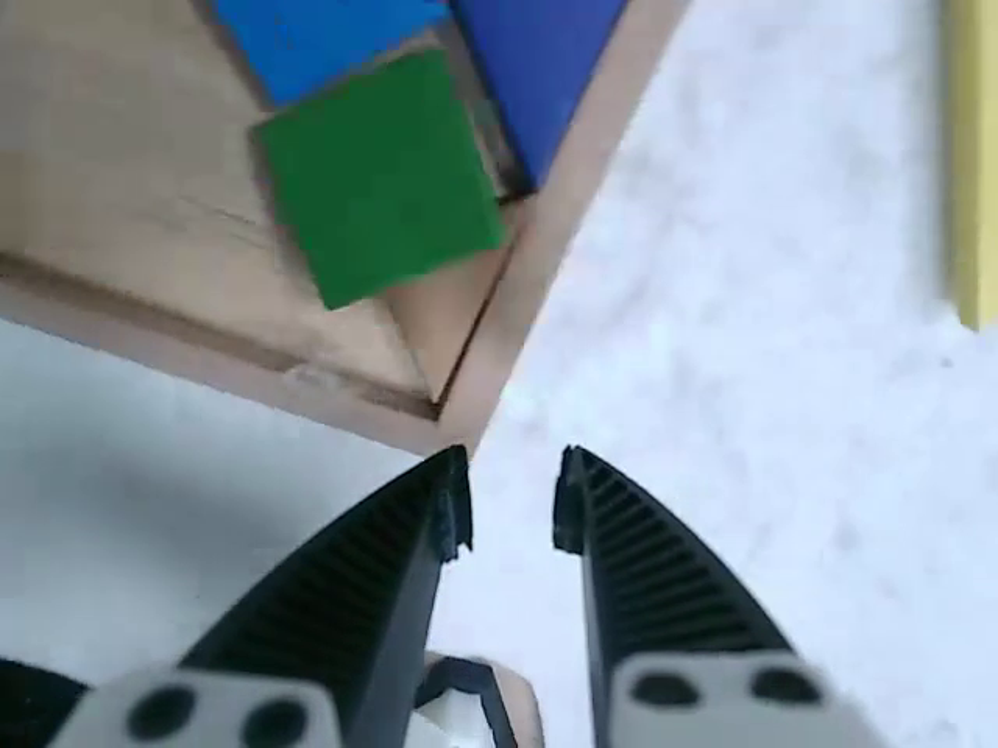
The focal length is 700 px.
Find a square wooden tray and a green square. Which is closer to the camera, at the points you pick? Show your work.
Square wooden tray: at (144, 253), depth: about 14.5 cm
Green square: at (379, 179), depth: about 12.5 cm
Compare the depths: 12.5 < 14.5
Closer to the camera: green square
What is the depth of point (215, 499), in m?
0.176
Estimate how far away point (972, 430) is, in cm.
15.8
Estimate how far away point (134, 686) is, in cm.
7.3
